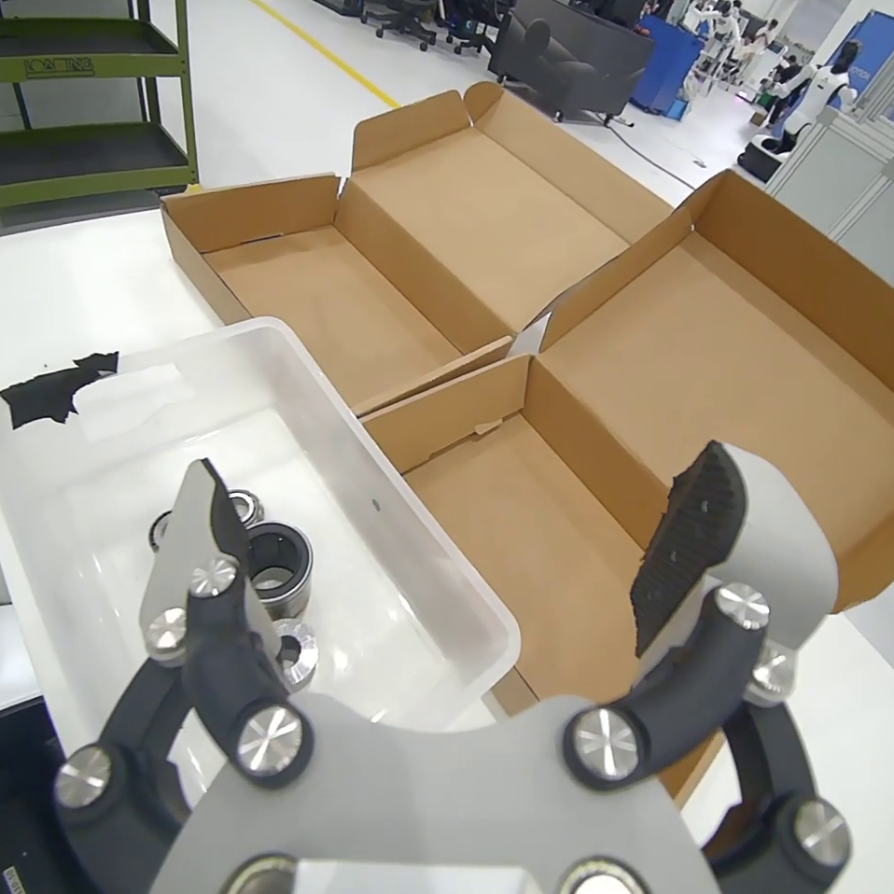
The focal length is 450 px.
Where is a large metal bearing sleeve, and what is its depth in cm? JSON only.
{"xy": [280, 551], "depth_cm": 29.0}
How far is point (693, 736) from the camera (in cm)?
6.1
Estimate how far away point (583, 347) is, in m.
0.43
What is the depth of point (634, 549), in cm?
41.5
